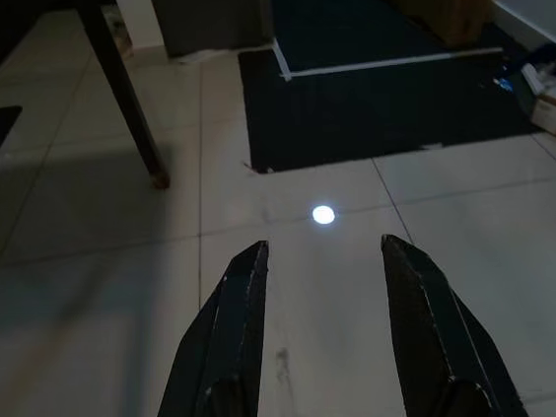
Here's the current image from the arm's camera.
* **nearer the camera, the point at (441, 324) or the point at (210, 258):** point at (441, 324)
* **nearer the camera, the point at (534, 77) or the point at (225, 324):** point at (225, 324)
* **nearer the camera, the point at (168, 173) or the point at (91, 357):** point at (91, 357)
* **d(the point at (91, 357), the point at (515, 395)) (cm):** 99
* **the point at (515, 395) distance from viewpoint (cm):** 6
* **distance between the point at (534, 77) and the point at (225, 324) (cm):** 159
